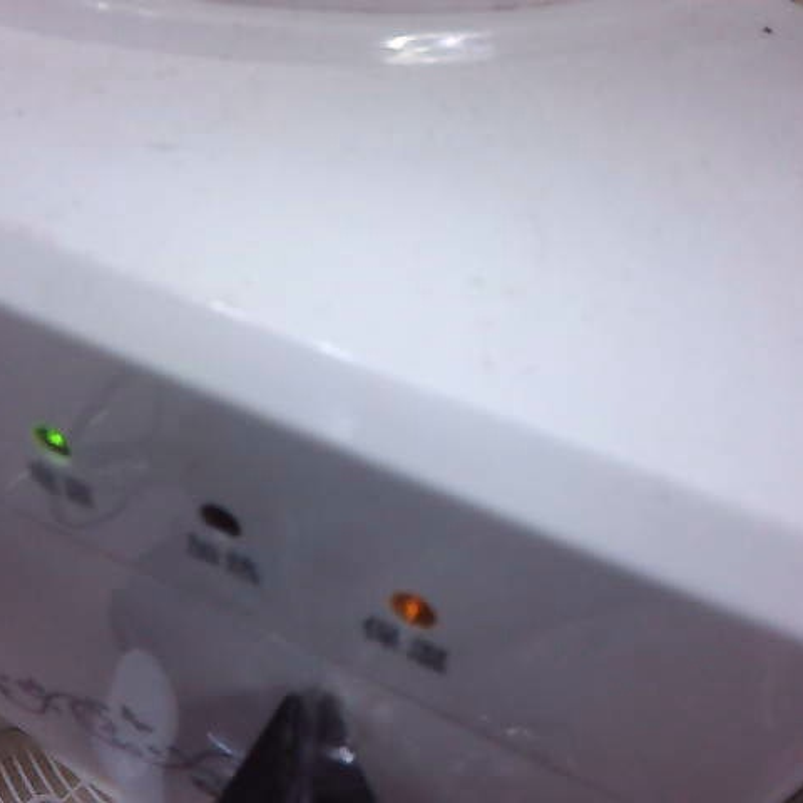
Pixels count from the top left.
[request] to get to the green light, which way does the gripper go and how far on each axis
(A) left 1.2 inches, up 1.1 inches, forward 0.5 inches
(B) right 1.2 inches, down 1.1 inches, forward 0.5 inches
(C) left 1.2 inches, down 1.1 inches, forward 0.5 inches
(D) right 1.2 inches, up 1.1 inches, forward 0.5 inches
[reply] A
